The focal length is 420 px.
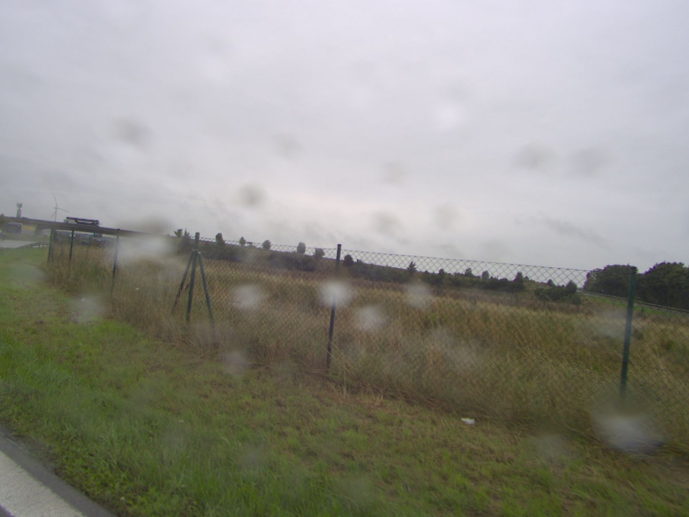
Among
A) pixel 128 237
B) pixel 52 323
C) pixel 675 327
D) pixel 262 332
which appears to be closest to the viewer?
pixel 262 332

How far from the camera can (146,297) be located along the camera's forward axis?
25.6 feet

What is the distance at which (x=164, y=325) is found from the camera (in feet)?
22.0

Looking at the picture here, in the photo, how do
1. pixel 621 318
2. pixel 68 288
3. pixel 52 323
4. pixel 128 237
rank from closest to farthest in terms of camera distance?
pixel 52 323 → pixel 128 237 → pixel 68 288 → pixel 621 318

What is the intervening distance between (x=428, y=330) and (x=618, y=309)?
22206 mm

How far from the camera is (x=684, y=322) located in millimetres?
39965

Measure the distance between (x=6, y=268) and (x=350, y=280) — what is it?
2935cm

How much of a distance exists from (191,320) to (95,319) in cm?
291

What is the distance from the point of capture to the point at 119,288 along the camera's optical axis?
8.87 meters

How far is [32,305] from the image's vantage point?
27.9ft

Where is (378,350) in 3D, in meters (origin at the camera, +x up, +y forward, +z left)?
(-1.26, 6.12, -0.48)

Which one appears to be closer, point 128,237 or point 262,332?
point 262,332

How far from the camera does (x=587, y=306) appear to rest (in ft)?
130

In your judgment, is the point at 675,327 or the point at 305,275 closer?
the point at 675,327

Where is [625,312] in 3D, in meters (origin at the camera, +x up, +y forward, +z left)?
(-4.86, 41.28, -26.23)

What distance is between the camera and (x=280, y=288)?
31.4 meters

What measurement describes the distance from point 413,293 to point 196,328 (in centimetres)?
2969

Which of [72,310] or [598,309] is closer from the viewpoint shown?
[72,310]

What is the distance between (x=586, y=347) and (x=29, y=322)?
29694 mm

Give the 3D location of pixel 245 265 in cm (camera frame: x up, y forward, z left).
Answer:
(-78, 4732, 1120)

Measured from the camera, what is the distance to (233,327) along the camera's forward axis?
6256mm

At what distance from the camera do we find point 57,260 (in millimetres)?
12626

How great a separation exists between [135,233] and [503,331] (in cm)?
2619
